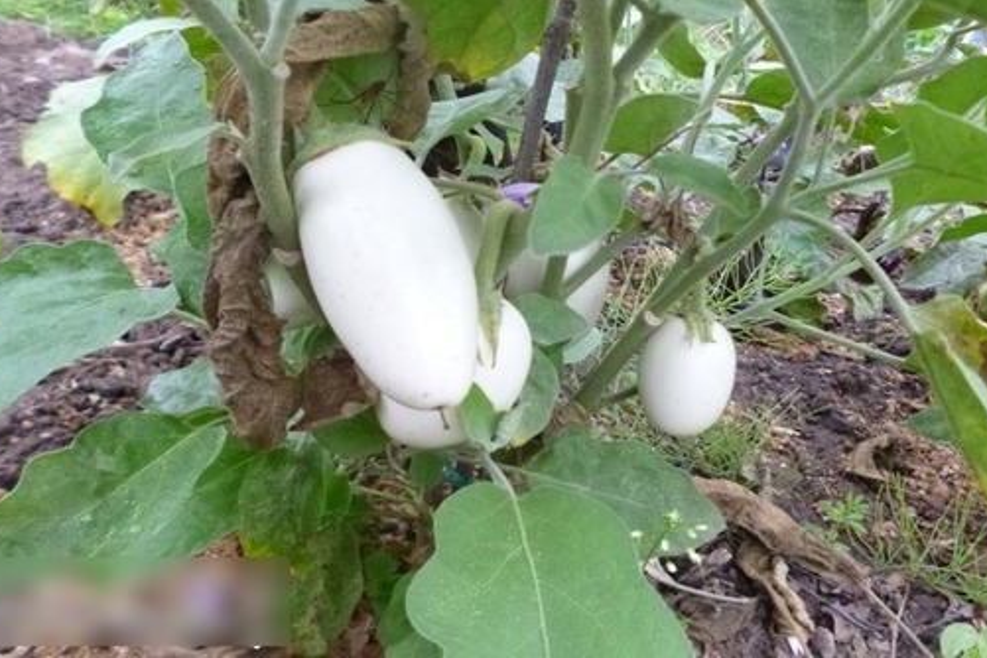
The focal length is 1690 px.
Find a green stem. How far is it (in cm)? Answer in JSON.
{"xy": [700, 268], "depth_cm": 97.0}
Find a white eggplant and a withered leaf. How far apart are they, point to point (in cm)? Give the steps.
White eggplant: at (391, 272), depth ≈ 79.9 cm
Withered leaf: at (245, 308), depth ≈ 85.0 cm
Gap in the image plane ≈ 8.0 cm
Depth gap = 85.0 − 79.9 = 5.1 cm
Straight-line distance = √(gap in the image plane² + depth gap²) = √(8.0² + 5.1²) = 9.5 cm
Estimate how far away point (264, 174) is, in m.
0.811
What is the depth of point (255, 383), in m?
0.893
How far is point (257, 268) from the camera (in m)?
0.844
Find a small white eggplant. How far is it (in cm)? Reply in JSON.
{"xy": [686, 377], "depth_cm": 102.2}
